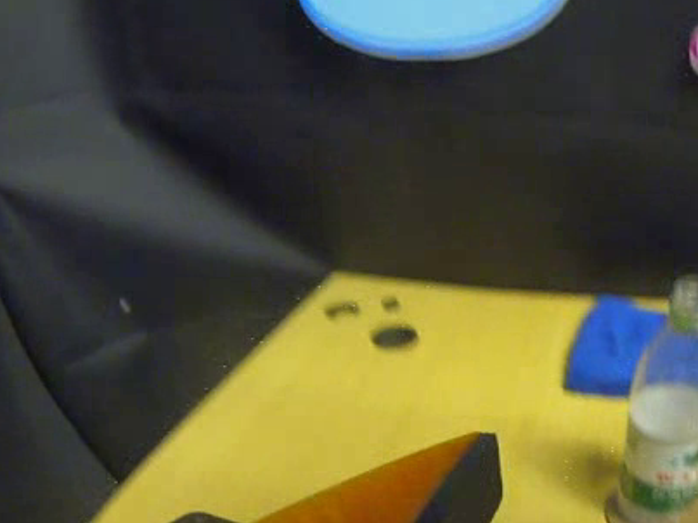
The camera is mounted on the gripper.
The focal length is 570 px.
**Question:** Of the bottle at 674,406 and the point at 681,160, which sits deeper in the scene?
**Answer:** The point at 681,160

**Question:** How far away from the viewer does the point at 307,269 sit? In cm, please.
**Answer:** 79.5 centimeters

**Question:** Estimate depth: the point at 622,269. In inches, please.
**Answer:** 23.4 inches

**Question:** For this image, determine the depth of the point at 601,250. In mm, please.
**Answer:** 590 millimeters

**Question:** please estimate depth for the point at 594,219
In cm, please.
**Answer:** 57.1 centimeters

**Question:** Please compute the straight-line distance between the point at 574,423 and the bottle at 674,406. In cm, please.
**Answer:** 22.0 centimeters

